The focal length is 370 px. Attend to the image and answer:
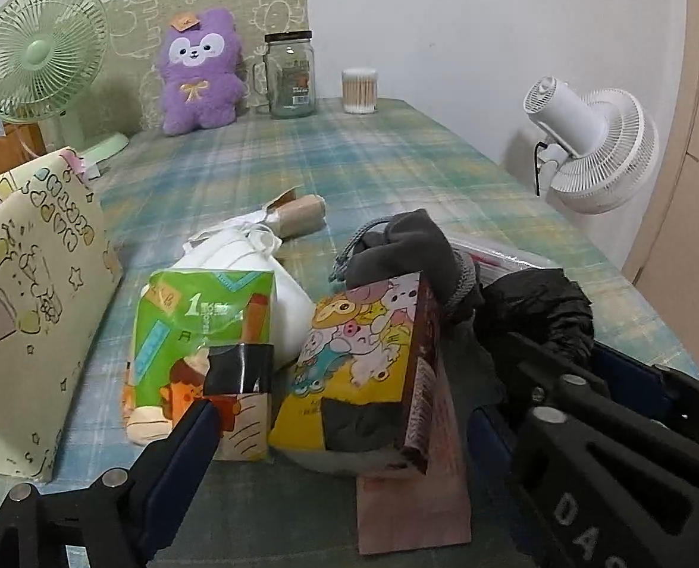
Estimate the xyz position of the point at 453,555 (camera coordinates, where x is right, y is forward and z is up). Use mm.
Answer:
(36, 95, -91)

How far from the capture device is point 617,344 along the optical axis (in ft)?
0.55

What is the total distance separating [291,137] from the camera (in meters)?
0.44

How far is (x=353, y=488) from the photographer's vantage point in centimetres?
11.8

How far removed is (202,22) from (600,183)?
2.415ft

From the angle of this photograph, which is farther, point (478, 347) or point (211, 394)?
point (478, 347)

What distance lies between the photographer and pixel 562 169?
0.62 metres

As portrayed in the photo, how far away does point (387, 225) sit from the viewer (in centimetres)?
16.2

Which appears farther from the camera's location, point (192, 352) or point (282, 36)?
point (282, 36)

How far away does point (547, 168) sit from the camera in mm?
618

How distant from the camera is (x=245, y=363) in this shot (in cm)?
12.1

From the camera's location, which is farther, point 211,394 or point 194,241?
point 194,241

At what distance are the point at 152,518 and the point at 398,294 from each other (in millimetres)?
109

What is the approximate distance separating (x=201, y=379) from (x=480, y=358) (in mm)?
124

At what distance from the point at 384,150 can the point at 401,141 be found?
0.139 ft

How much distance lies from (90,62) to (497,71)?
74.3cm

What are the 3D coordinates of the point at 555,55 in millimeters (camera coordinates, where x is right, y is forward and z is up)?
(469, 615, 527)

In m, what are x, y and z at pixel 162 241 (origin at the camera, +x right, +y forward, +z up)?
(-0.142, 0.251, 0.034)

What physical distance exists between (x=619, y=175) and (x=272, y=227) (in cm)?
60.4

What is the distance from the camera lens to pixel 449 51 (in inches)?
23.55

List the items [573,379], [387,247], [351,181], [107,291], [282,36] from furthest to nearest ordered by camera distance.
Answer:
[282,36]
[351,181]
[107,291]
[387,247]
[573,379]

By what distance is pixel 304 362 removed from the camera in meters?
0.13

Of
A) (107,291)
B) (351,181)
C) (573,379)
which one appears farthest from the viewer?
(351,181)
